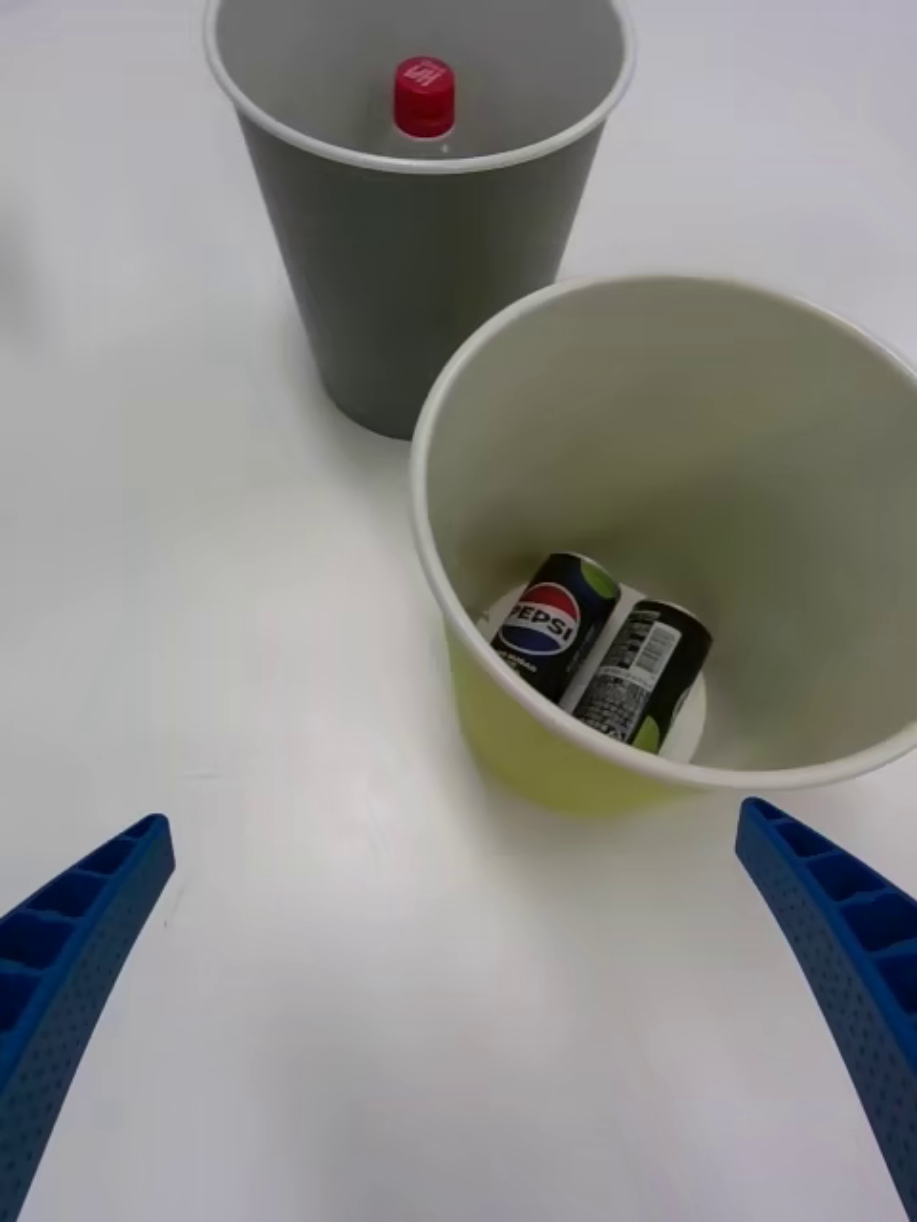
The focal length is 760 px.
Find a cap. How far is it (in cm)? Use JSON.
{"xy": [425, 94], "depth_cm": 36.1}
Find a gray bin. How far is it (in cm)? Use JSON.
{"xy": [363, 287], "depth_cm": 39.5}
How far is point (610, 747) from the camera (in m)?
0.22
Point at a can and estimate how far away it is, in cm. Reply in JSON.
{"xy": [646, 676], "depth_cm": 39.4}
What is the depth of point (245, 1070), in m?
0.37
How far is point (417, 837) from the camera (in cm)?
42.3
